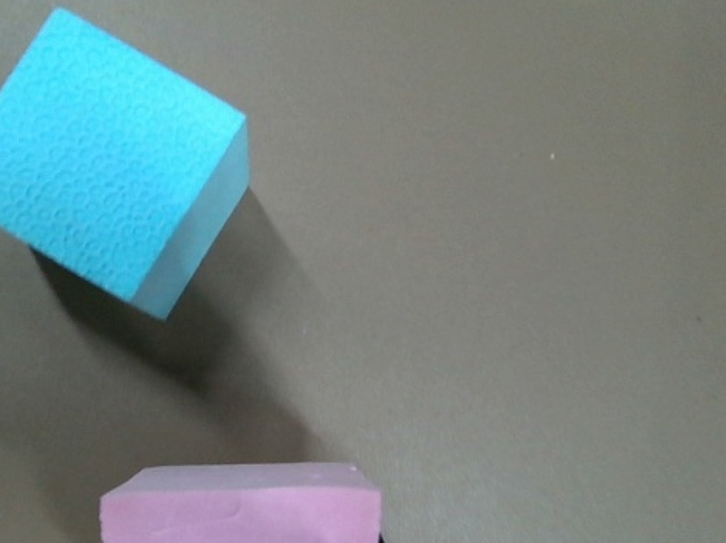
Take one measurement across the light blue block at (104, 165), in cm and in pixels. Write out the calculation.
Real size ≈ 5.8 cm
Opposite edges: (50, 255), (164, 67)
Size in pixels = sqrt((164 - 50)^2 + (255 - 67)^2) = 220 px
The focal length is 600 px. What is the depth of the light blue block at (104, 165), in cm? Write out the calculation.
Distance = focal length * real size / size in pixels = 600 * 5.8 / 220 = 15.8 cm
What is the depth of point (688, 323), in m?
0.222
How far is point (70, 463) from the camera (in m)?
0.208
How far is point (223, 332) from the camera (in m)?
0.214
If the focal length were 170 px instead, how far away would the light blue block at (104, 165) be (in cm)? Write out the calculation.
Distance = focal length * real size / size in pixels = 170 * 5.8 / 220 = 4.5 cm
